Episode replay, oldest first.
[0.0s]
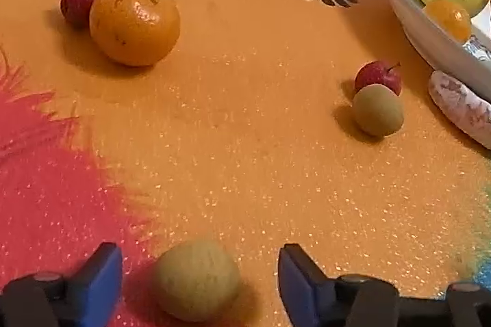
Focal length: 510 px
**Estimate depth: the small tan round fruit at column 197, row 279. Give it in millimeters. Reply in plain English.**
Depth: 152 millimeters.

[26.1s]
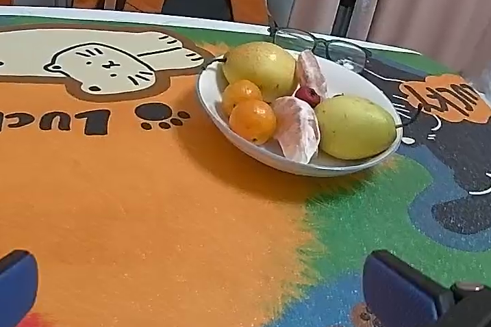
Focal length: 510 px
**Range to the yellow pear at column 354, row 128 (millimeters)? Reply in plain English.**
Estimated at 437 millimeters.

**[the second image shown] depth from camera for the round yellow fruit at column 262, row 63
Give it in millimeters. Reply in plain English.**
It's 497 millimeters away.

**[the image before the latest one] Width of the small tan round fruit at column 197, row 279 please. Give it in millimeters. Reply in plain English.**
Around 29 millimeters across.

